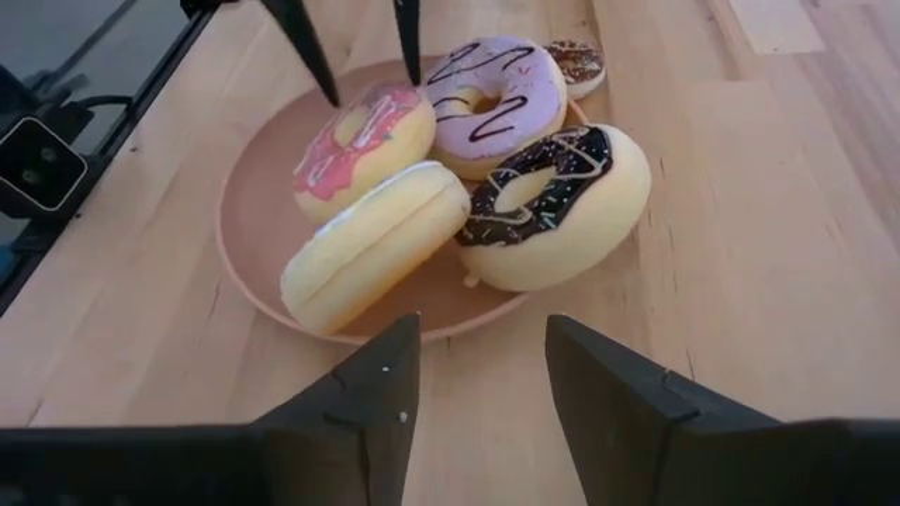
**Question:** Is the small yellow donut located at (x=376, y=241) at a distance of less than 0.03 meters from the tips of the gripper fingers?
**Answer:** No

